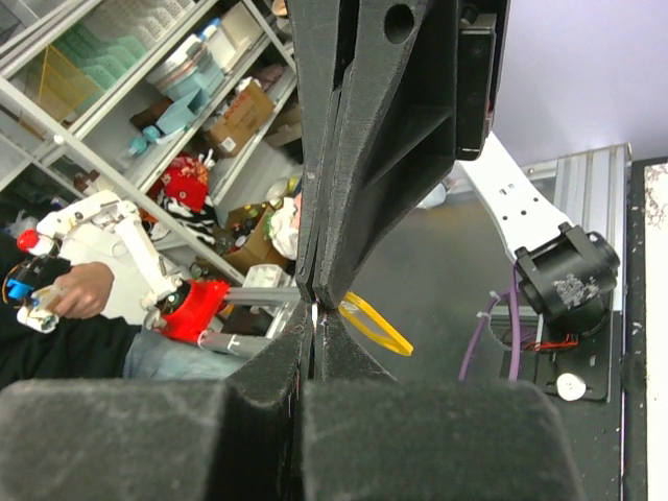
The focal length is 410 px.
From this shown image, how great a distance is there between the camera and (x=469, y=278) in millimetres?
616

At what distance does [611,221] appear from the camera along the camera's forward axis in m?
0.540

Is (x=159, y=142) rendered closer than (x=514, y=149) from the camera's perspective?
No

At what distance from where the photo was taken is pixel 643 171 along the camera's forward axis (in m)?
0.562

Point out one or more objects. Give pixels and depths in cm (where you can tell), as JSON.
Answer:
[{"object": "yellow keyring", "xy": [378, 327]}, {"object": "thin silver key", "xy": [314, 312], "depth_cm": 12.5}]

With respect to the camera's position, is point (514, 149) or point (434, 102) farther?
point (514, 149)

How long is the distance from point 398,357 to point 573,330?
0.234 metres

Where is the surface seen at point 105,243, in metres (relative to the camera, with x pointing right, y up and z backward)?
(-1.115, 0.044, -1.965)

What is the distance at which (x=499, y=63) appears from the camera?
140 mm

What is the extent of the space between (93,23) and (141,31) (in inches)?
8.08

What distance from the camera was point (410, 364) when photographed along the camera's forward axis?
22.78 inches

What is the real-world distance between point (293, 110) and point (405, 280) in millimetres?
2114

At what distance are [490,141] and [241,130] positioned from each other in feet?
6.325

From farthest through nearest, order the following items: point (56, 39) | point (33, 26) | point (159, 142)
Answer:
point (159, 142) → point (56, 39) → point (33, 26)

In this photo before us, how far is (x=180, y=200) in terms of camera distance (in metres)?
1.839

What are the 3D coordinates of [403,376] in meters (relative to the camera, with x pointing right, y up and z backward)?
(0.093, -0.173, -0.573)

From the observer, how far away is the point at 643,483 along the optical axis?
1.206 ft

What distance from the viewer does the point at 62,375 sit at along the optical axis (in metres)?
0.830
